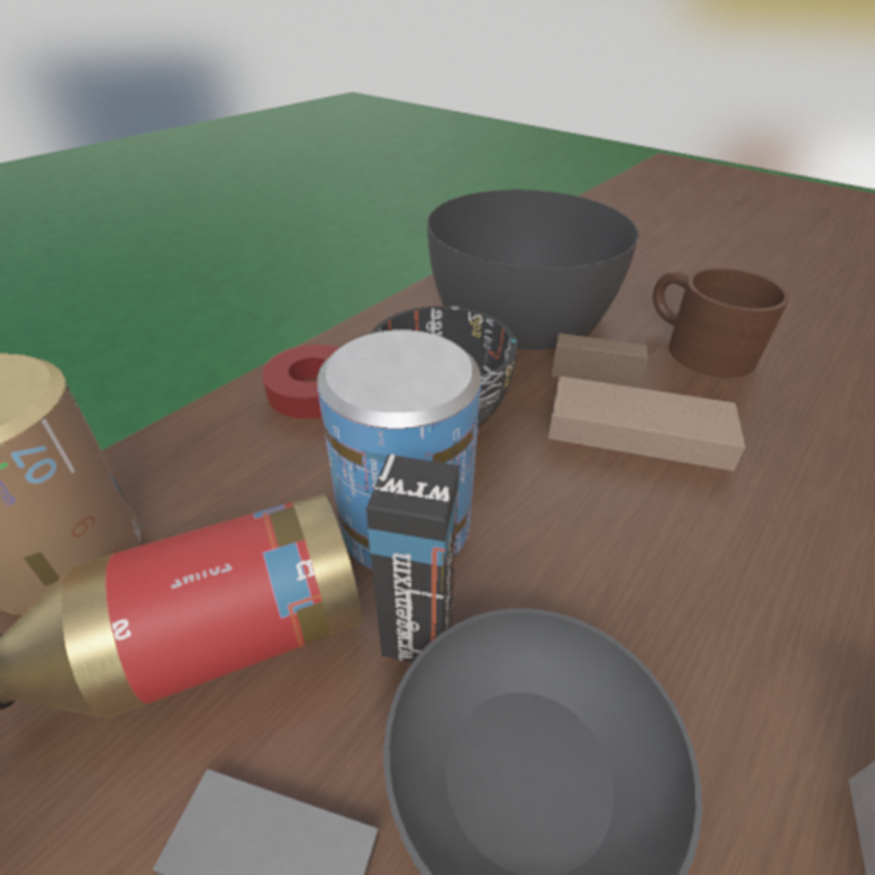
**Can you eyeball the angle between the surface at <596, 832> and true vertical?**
~89 degrees

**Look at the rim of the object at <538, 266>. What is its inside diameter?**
~17 cm

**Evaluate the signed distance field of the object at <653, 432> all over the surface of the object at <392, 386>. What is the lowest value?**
~9 cm

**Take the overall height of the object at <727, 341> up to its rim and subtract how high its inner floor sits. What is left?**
~6 cm

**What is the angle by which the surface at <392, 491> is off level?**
~0 degrees

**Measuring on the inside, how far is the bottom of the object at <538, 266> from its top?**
~8 cm

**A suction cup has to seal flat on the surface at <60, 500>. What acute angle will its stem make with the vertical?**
~90 degrees

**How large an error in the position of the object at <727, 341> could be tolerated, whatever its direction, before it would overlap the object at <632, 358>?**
~4 cm

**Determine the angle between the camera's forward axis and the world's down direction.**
~49 degrees

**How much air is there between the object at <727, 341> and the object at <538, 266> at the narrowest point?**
~3 cm

